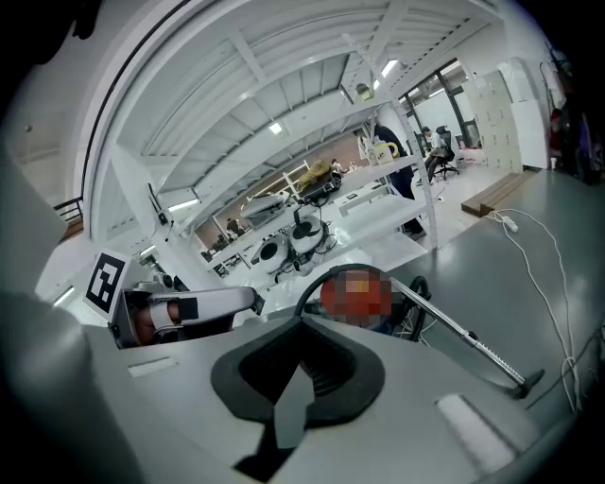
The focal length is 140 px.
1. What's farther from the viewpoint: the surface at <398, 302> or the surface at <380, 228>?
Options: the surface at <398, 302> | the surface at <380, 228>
the surface at <380, 228>
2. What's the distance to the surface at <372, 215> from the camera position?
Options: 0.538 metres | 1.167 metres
1.167 metres
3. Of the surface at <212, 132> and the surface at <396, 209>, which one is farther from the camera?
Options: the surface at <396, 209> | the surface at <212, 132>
the surface at <396, 209>
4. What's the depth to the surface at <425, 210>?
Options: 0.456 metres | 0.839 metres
0.839 metres
